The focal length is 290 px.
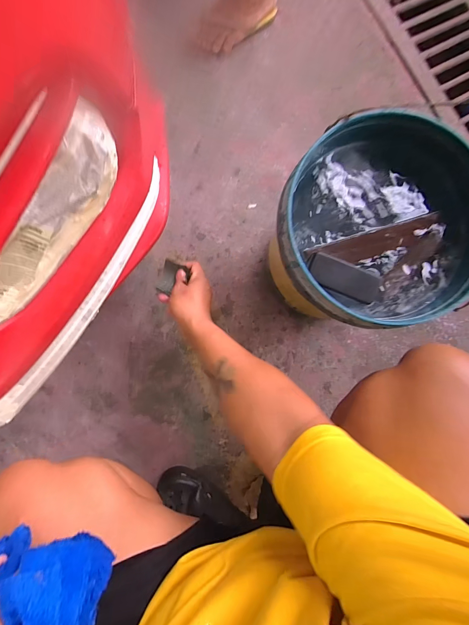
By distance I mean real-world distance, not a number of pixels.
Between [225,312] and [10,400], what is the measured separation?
438 millimetres

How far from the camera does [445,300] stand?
0.446 meters

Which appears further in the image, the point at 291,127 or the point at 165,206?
the point at 291,127

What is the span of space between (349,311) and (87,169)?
0.364 metres

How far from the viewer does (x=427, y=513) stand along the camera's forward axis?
22.0 centimetres

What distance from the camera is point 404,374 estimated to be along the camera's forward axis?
368 millimetres

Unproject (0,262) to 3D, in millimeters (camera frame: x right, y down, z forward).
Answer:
(-285, -61, 358)

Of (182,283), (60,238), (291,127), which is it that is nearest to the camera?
(60,238)

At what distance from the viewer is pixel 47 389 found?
671 millimetres

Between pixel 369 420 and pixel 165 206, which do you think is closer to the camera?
pixel 369 420

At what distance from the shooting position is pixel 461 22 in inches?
34.29

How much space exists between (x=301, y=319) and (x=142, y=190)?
1.475 ft

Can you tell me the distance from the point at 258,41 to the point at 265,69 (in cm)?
7.1

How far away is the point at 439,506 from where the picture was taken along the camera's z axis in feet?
0.767

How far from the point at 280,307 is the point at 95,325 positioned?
440 mm

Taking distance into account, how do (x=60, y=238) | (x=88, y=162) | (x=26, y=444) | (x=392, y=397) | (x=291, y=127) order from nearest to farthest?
(x=88, y=162) < (x=392, y=397) < (x=60, y=238) < (x=26, y=444) < (x=291, y=127)

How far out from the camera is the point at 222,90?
750 mm

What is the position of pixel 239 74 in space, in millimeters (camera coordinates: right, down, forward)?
(14, -611, 756)

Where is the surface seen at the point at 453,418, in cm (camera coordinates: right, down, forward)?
(24.4, 11.8, 32.8)

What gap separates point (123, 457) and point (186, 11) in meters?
1.068

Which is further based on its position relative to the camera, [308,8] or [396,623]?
[308,8]

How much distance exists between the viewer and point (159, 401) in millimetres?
695

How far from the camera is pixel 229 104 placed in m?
0.755
